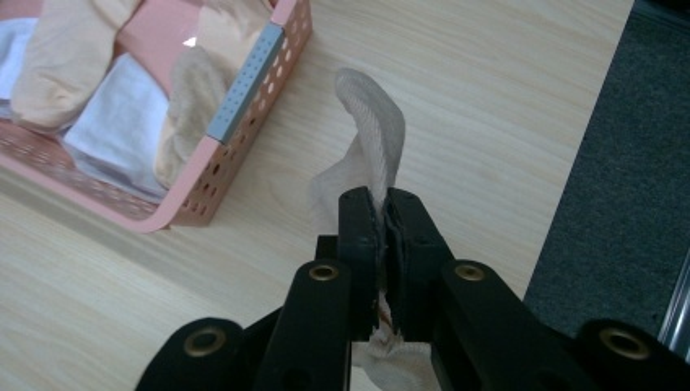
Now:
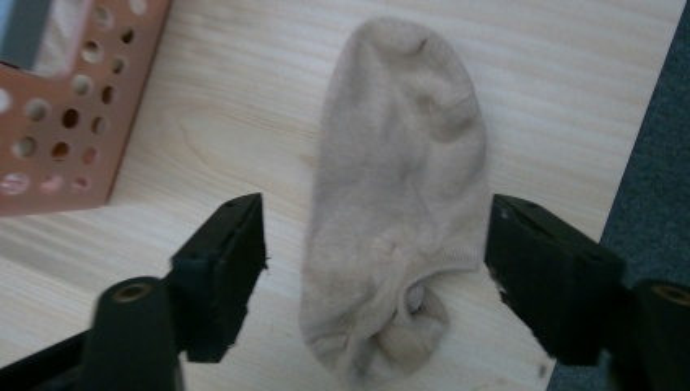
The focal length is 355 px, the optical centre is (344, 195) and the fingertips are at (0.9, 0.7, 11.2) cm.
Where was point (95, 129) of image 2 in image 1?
[221, 176]
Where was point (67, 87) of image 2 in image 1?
[223, 151]
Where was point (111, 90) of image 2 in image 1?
[235, 153]
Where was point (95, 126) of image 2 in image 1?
[222, 174]
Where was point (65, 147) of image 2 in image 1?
[208, 186]
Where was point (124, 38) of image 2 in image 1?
[250, 123]
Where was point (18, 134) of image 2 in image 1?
[199, 177]
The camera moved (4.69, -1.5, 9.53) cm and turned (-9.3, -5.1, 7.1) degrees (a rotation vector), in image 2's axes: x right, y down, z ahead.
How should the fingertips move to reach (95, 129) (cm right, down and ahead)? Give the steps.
Same point in image 1: (221, 176)
Lens distortion: small
Corrected for the turn = (221, 176) rotated by (9.3, 5.1, -7.1) degrees = (249, 132)
Disparity in x = 249 - 95 = 154 px
Pixels from centre = 249 - 344 = -95 px
Depth = (focal length · move right - pixels from centre · move ahead) / disparity = (355 · 4.69 - (-95) · 9.53) / 154 = (1664.95 - (-905.35)) / 154 = 2570.3 / 154 = 16.7 cm
Right of the camera ≈ -11.9 cm
Down from the camera ≈ -3.1 cm
Offset = (right, down, depth) - fingertips = (-11.9, -3.1, 16.7) - (0.9, 0.7, 11.2) = (-12.8, -3.8, 5.5) cm
Between the fingers? no
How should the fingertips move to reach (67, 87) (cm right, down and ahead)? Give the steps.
Same point in image 1: (223, 151)
Lens distortion: small
Corrected for the turn = (223, 151) rotated by (9.3, 5.1, -7.1) degrees = (246, 107)
Disparity in x = 246 - 67 = 179 px
Pixels from centre = 246 - 344 = -98 px
Depth = (focal length · move right - pixels from centre · move ahead) / disparity = (355 · 4.69 - (-98) · 9.53) / 179 = (1664.95 - (-933.94)) / 179 = 2598.89 / 179 = 14.5 cm
Right of the camera = (x - centre x) · depth / focal length = (67 - 344) · 14.5 / 355 = -11.3 cm
Down from the camera = (y - centre y) · depth / focal length = (87 - 195) · 14.5 / 355 = -4.4 cm
Offset = (right, down, depth) - fingertips = (-11.3, -4.4, 14.5) - (0.9, 0.7, 11.2) = (-12.2, -5.1, 3.3) cm
Between the fingers? no
